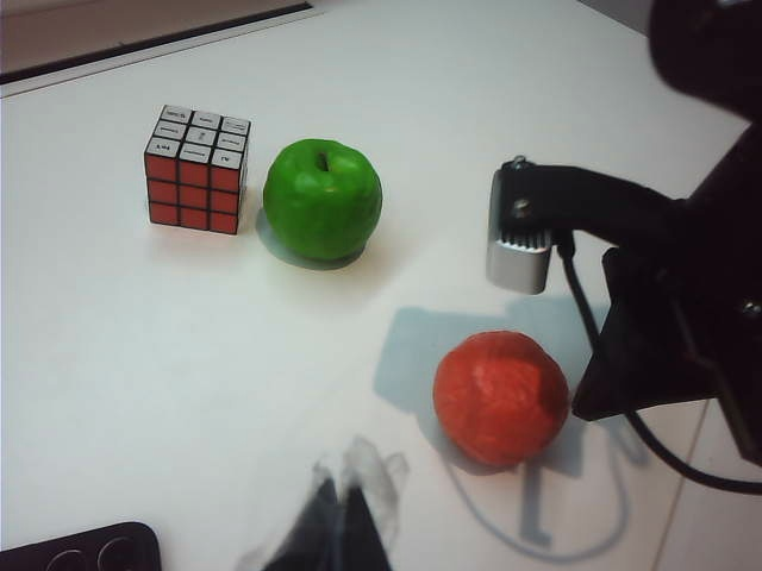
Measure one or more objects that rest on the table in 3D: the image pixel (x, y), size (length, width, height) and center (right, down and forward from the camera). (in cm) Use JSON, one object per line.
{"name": "red ball", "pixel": [501, 399], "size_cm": [6.6, 5.3, 6.9], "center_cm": [5.9, 6.9, 29.8]}

